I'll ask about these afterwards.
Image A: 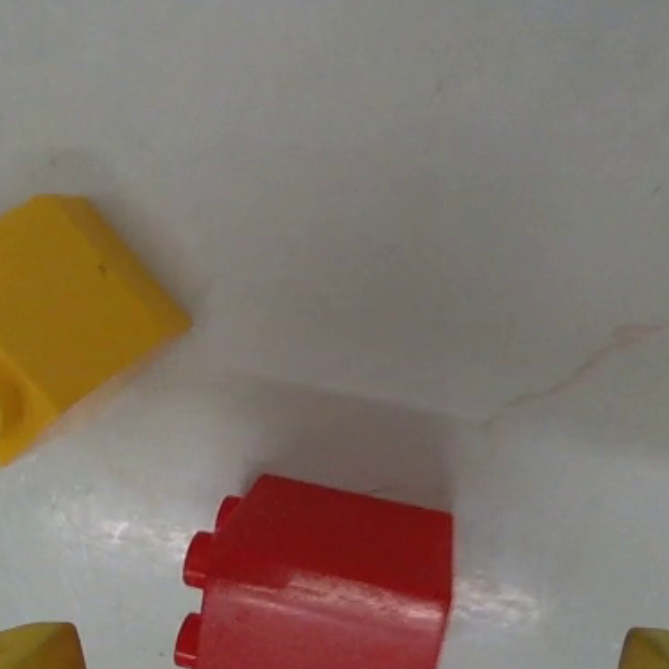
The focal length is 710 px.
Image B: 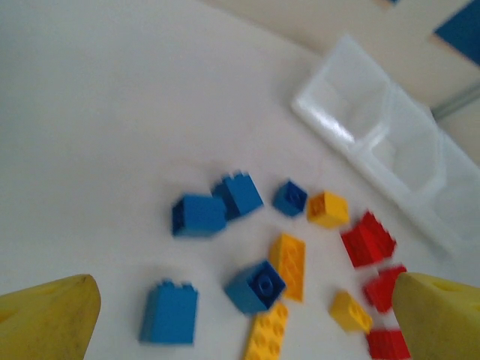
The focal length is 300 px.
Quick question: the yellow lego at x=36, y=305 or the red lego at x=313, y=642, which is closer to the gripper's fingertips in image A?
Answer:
the red lego
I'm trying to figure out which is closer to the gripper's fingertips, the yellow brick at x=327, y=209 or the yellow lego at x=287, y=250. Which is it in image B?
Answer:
the yellow lego
